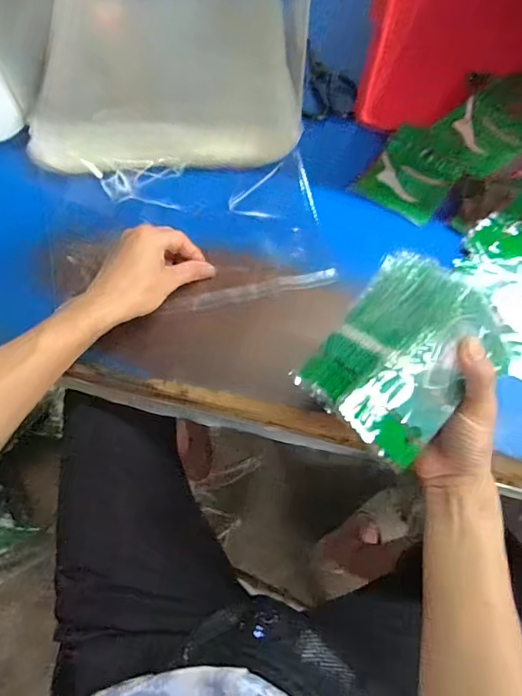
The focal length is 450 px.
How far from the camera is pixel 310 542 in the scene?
1.034 m

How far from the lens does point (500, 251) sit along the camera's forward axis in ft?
1.662

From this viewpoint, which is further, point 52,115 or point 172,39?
point 172,39

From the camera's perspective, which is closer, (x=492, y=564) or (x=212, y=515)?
(x=492, y=564)

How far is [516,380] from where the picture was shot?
0.442 metres

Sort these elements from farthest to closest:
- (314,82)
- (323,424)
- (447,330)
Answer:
(314,82) > (323,424) > (447,330)

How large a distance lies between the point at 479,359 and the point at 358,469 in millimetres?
740

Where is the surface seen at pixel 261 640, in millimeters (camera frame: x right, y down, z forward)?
(0, 311, 477)

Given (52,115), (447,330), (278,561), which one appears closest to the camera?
(447,330)

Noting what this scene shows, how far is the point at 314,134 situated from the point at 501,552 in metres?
0.500

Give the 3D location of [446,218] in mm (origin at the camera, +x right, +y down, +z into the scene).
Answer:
(222, -155, 537)

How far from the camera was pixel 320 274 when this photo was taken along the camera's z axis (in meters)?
0.507

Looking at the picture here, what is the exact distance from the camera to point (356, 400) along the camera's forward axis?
323 millimetres

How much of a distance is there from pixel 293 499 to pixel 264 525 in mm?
92

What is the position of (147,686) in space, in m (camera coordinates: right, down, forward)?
(-0.096, 0.287, 0.380)

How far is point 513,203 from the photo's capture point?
534 mm

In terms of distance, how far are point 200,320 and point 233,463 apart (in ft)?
2.258

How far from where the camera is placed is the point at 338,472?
1040mm

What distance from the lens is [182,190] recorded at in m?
0.542

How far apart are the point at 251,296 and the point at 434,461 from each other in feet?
0.797

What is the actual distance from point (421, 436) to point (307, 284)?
217mm

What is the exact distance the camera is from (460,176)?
565mm

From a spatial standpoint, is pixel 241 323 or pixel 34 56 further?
pixel 34 56
